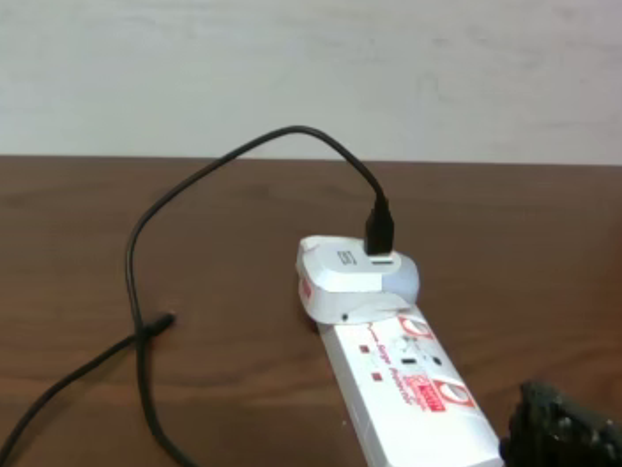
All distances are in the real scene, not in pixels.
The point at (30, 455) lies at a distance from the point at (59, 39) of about 40.4 centimetres.
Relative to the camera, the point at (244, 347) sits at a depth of 35.9 centimetres.
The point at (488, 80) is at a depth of 64.1 centimetres.
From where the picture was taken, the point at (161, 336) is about 35.6 centimetres away.
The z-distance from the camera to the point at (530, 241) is 53.5 centimetres.
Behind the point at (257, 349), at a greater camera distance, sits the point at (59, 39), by 15.9 centimetres.
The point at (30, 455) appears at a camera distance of 26.6 centimetres.
